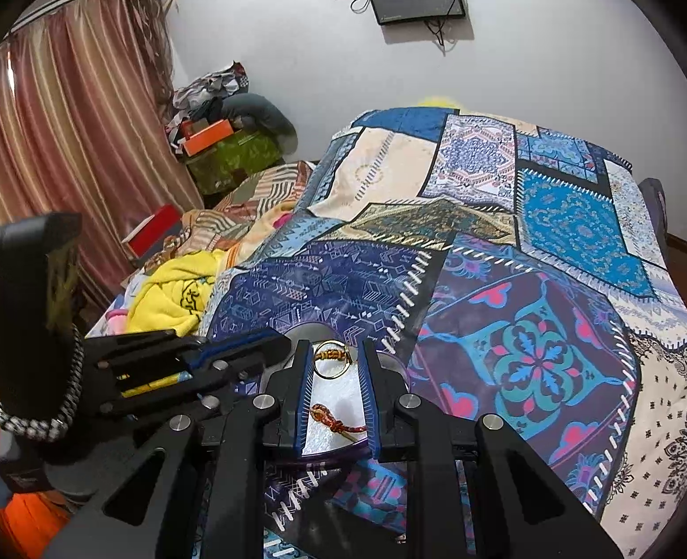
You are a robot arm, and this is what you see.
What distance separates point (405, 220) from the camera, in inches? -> Maybe 13.2 in.
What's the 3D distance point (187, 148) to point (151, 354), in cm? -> Roughly 148.6 cm in a straight line.
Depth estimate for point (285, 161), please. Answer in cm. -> About 169.0 cm from the camera.
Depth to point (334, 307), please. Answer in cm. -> 22.8 cm or so.
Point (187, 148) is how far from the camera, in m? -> About 1.176 m.
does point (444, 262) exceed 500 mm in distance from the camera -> No
